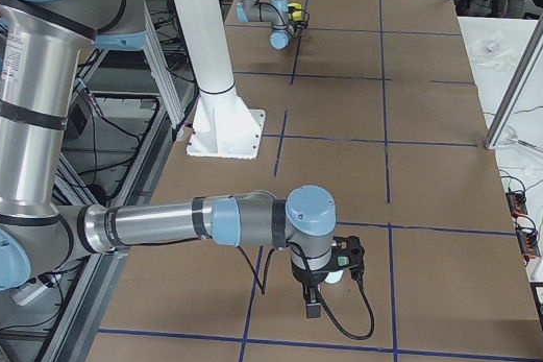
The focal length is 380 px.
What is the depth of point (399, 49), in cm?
185.8
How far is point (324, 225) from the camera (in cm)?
57.9
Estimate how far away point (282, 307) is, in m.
1.078
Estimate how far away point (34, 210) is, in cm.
58.8
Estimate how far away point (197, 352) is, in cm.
100.6
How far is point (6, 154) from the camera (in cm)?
55.4
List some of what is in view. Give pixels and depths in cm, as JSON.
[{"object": "clear plastic bag", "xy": [490, 52], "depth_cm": 196.2}]
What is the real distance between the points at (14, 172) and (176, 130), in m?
0.931
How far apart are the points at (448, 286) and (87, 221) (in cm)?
92.1
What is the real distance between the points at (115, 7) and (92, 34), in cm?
7.1
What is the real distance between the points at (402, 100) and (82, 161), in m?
2.010
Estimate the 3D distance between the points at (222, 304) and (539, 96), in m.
1.716
